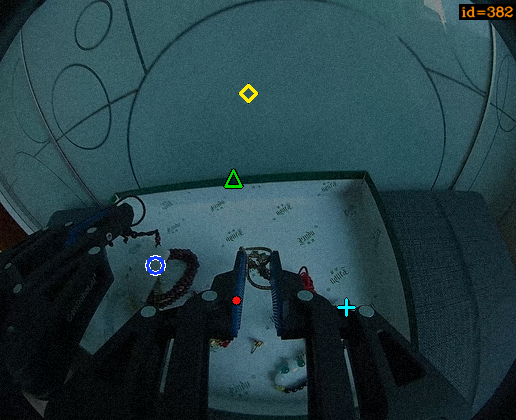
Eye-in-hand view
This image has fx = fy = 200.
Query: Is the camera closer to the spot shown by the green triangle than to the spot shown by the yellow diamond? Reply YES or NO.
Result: NO
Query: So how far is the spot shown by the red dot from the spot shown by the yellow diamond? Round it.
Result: approx. 18 centimetres
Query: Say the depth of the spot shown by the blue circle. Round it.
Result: approx. 16 centimetres
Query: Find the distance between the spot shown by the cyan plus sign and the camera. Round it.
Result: approx. 14 centimetres
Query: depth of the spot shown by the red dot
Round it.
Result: approx. 8 centimetres
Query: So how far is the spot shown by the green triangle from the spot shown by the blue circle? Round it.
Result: approx. 12 centimetres
